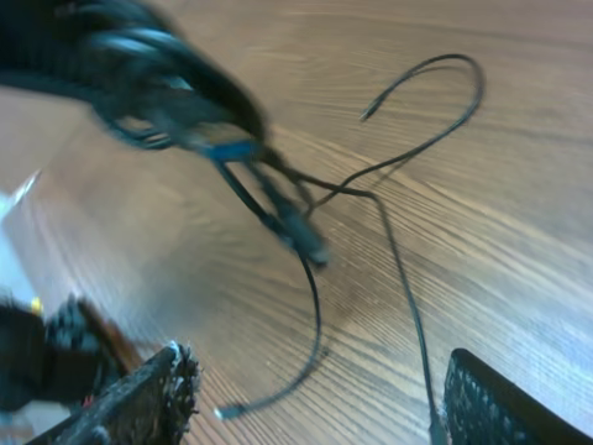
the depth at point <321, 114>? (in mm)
It's about 539 mm away.
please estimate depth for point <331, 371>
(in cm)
Roughly 37.1 cm from the viewpoint.
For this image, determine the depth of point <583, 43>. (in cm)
It's roughly 39.7 cm from the lens.
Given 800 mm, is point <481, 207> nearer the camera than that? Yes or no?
Yes
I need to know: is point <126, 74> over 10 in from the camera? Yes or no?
No
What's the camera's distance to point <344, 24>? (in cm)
Roughly 61.0 cm from the viewpoint.
